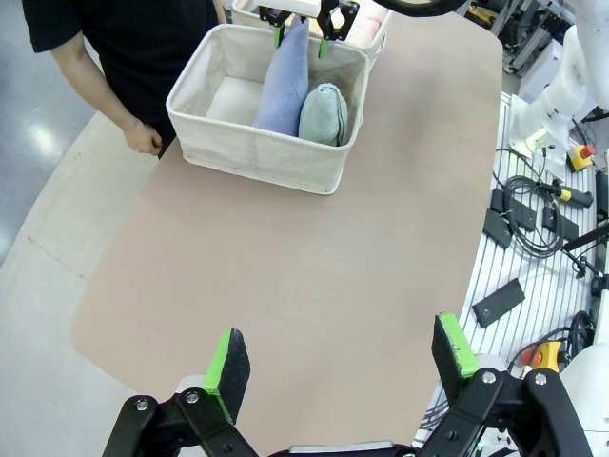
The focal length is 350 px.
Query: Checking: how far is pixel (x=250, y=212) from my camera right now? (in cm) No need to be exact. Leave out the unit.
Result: 56
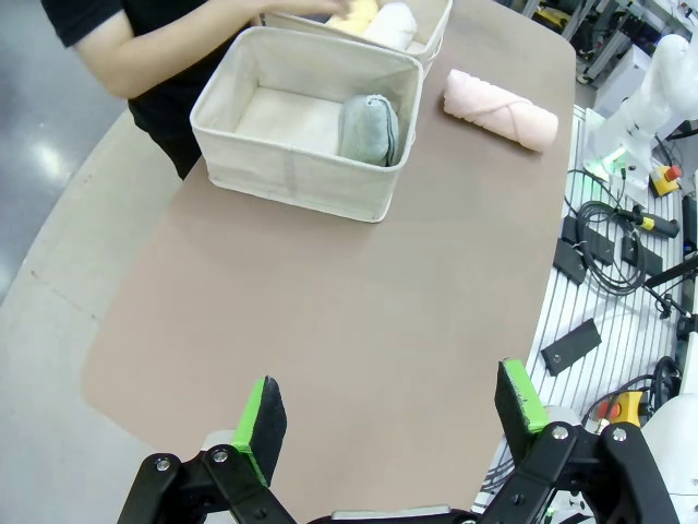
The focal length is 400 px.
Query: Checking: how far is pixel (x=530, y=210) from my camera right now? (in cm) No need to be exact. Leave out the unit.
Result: 63
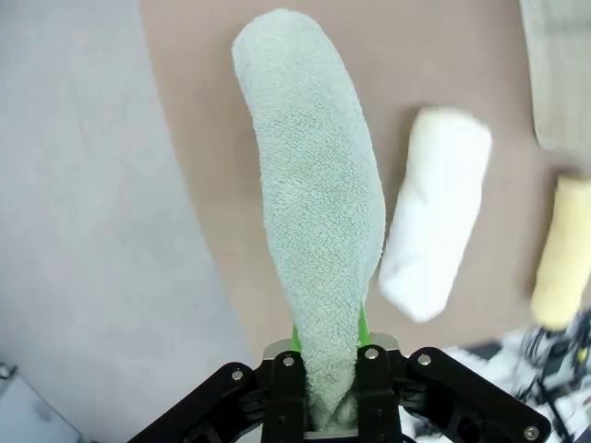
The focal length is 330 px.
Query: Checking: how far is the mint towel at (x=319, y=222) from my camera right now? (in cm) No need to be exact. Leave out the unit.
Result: 13
